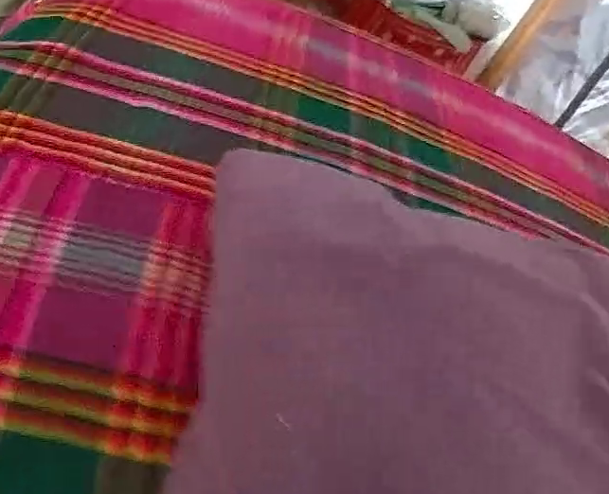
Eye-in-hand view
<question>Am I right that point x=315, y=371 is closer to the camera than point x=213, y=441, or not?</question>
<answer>Nope.</answer>
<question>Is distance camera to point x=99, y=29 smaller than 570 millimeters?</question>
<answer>Yep.</answer>
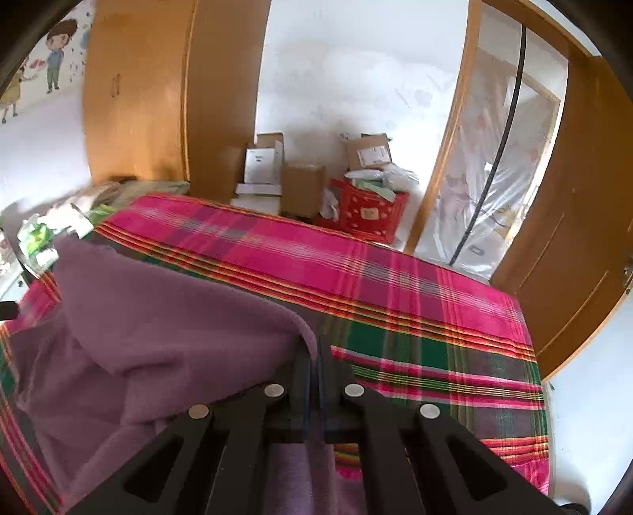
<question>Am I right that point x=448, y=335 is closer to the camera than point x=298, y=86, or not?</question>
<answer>Yep.</answer>
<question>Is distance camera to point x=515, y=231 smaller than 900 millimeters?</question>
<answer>Nope.</answer>
